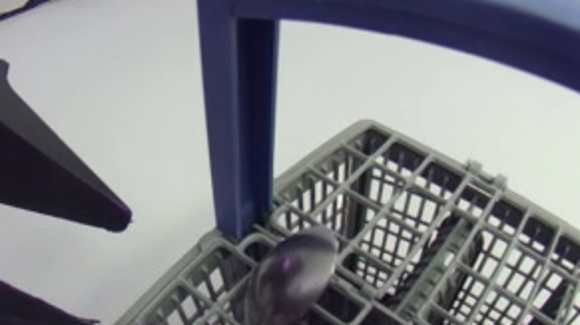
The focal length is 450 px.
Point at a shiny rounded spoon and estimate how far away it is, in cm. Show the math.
Location: (290, 270)
Endpoints: (261, 259), (318, 299)
Size in pixels = √((318 − 261)² + (299 − 259)²) = 70 px
Physical size ≈ 2.2 cm
Depth = focal length × physical size / size in pixels = 450 × 2.2 / 70 = 14.1 cm
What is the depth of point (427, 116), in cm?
36.6
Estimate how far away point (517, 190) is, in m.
0.298
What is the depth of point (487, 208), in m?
0.144
